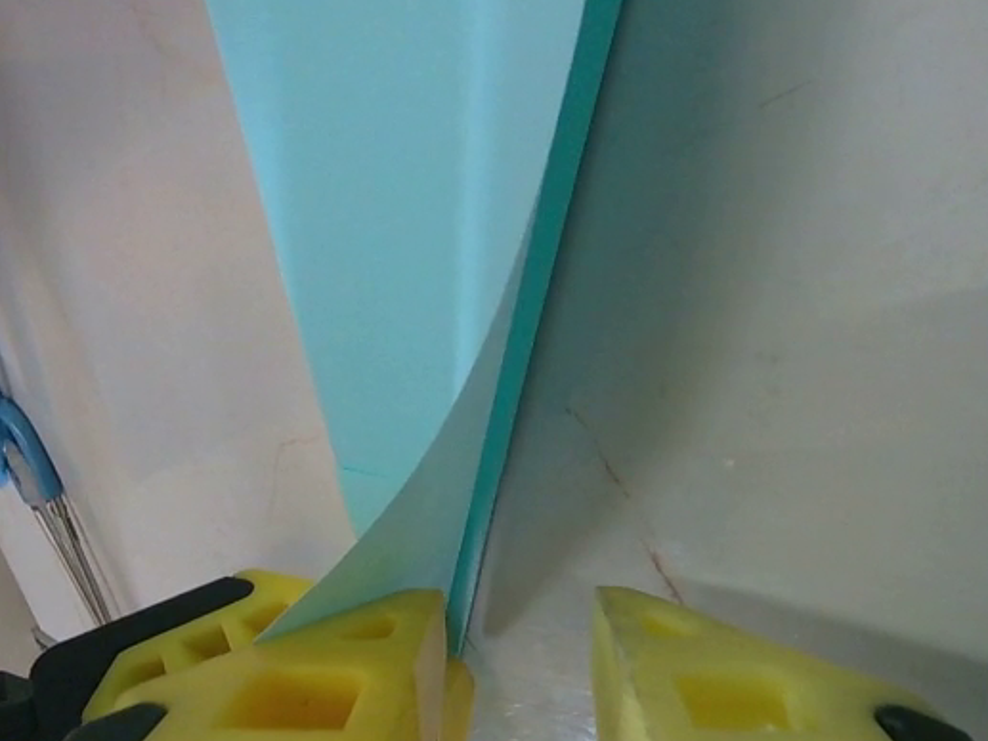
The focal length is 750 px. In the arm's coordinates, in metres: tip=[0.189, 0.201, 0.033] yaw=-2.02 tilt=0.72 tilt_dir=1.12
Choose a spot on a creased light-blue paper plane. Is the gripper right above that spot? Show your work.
Creased light-blue paper plane: at (417, 46)
Going straight down, the gripper lands at: (626, 533)
Offset right in the image ~ -0.039 m
Offset up in the image ~ 0.065 m
Image right, in the arm's axes = (cos(yaw), sin(yaw)) = (cos(-2.02), sin(-2.02)) = (-0.434, -0.901)
Image up, in the arm's axes = (-sin(yaw), cos(yaw)) = (0.901, -0.434)
Move = offset right * image right + offset up * image up = -0.039 * (-0.434, -0.901) + 0.065 * (0.901, -0.434) = (0.075, 0.007) m
Target = tip + move = (0.189, 0.201) + (0.075, 0.007) = (0.264, 0.208) m
Length of the move = sqrt(0.075**2 + 0.007**2) = 0.075 m
Lined up (within 0.02 m)? 0.075 >= 0.02, so no
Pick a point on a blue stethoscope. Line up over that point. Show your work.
Blue stethoscope: at (0, 438)
Going straight down, the gripper lands at: (626, 533)
Offset right in the image ~ -0.363 m
Offset up in the image ~ -0.135 m (as if seen from straight overhead; perspective puts the point's pixel above the landing spot)
Image right, in the arm's axes = (cos(yaw), sin(yaw)) = (cos(-2.02), sin(-2.02)) = (-0.434, -0.901)
Image up, in the arm's axes = (-sin(yaw), cos(yaw)) = (0.901, -0.434)
Move = offset right * image right + offset up * image up = -0.363 * (-0.434, -0.901) + (-0.135) * (0.901, -0.434) = (0.036, 0.386) m
Target = tip + move = (0.189, 0.201) + (0.036, 0.386) = (0.225, 0.587) m
Length of the move = sqrt(0.036**2 + 0.386**2) = 0.388 m
Lined up before the move (within 0.02 m)? 0.388 >= 0.02, so no
